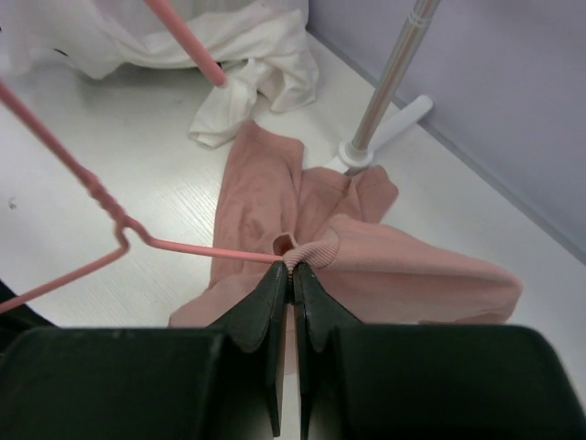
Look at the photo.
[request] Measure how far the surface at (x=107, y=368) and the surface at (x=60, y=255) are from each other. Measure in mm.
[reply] I'd say 512 mm.
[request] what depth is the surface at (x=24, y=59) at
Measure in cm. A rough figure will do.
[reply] Looks like 45 cm.
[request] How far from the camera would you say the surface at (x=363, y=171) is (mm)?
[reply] I'd estimate 552 mm.
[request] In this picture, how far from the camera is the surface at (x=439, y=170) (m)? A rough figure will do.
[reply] Looks like 0.60 m.
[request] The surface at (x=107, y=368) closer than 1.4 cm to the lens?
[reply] no
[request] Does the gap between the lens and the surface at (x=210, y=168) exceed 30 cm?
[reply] yes
